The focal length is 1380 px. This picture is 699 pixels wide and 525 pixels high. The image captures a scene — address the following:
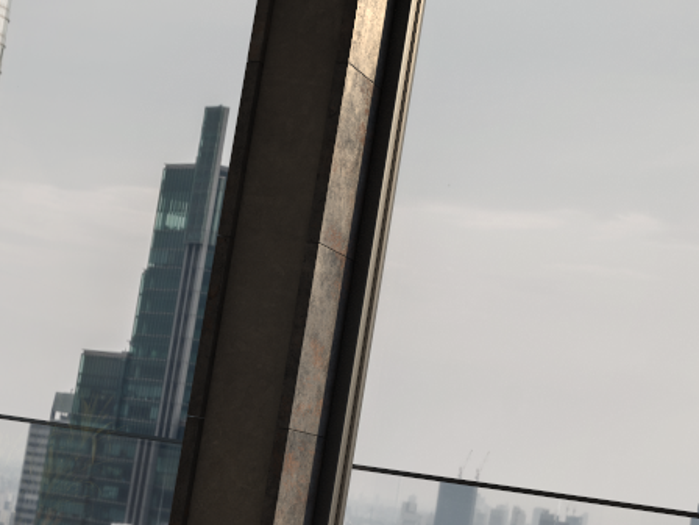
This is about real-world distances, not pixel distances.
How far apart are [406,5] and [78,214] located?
1465 mm

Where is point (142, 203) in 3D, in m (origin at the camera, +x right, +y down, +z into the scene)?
(-0.75, -0.21, 5.15)

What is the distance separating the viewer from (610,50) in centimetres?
448

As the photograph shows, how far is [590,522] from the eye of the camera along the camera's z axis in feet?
13.6

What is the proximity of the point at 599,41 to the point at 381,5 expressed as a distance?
75cm

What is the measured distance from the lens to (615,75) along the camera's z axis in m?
4.45

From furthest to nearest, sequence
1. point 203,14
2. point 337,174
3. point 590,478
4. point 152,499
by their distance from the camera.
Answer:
point 203,14, point 152,499, point 337,174, point 590,478

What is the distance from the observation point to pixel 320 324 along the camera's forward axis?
4491 millimetres

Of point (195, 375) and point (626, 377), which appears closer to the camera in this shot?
point (626, 377)

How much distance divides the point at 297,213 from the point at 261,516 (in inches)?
38.9

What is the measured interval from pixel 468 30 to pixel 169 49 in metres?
1.19

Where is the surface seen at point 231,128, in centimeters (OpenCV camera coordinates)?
(-42, -47, 505)

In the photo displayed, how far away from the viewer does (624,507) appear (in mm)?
4120

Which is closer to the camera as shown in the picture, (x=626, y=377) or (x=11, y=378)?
(x=626, y=377)

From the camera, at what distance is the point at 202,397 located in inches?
178

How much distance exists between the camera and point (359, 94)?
182 inches

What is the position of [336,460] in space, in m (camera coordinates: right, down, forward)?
(-0.04, 0.65, 4.54)

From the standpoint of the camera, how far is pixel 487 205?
4.55 m

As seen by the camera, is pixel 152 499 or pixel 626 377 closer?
pixel 626 377

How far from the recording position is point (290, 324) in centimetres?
446

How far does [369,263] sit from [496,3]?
3.18ft

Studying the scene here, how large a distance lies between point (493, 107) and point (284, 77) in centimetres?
70

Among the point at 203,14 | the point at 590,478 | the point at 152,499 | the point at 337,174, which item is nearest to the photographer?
the point at 590,478
